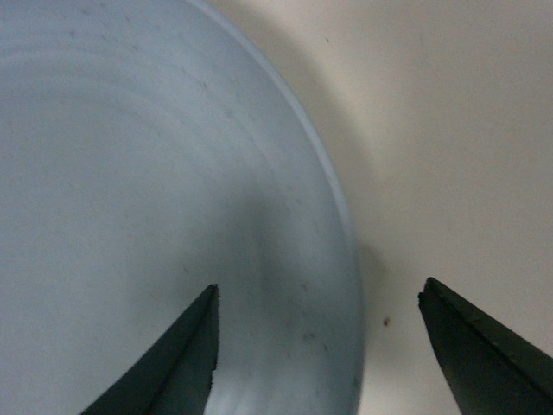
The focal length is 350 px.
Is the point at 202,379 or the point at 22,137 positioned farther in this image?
the point at 22,137

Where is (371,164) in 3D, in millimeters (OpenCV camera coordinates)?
(32, -16, 118)

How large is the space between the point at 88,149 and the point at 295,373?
10.4cm

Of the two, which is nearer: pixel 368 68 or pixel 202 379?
pixel 202 379

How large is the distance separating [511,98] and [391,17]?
50mm

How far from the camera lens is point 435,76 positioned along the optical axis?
11.9 cm

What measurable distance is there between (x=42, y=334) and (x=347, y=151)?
0.124 meters

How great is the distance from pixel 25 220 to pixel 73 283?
0.029 meters

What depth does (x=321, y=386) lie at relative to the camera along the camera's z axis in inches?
3.99

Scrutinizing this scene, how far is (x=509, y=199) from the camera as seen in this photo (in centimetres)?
11.5

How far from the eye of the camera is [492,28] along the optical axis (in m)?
0.119

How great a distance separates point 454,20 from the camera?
4.73 inches

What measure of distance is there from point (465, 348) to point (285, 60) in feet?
0.337

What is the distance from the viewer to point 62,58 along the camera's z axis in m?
0.123

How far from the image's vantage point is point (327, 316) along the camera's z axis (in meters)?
0.103

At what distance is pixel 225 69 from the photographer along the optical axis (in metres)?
0.111

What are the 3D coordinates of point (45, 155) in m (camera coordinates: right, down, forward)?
(-0.084, -0.021, 0.124)

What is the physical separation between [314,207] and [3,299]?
0.114 metres

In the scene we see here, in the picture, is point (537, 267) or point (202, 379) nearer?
point (202, 379)

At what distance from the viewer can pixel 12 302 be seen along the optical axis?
0.121m

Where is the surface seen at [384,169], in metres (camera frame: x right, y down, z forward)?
(0.037, -0.014, 0.117)
